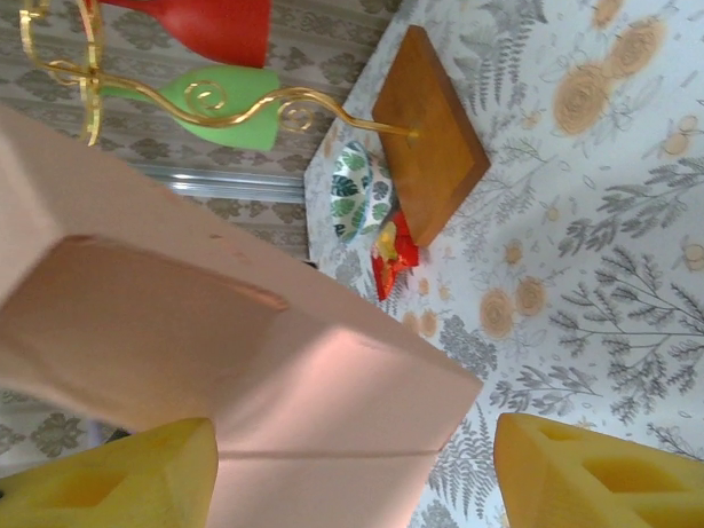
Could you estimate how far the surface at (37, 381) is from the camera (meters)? 0.074
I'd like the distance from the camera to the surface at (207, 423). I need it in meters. 0.089
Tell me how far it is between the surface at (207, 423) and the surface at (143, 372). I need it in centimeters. 1.6
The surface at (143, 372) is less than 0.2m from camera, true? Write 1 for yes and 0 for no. 1
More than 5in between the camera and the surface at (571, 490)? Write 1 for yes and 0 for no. 0
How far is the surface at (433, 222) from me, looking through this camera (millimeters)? 440
